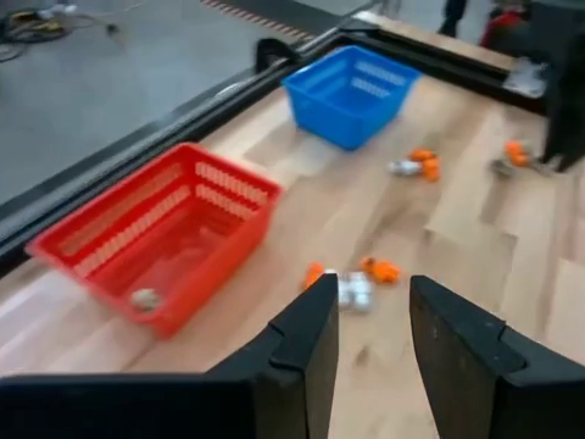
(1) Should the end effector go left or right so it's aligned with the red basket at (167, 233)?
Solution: Left.
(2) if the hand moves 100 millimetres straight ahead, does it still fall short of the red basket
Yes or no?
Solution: Yes.
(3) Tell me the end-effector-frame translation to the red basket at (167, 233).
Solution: Left 168 millimetres / down 76 millimetres / forward 236 millimetres.
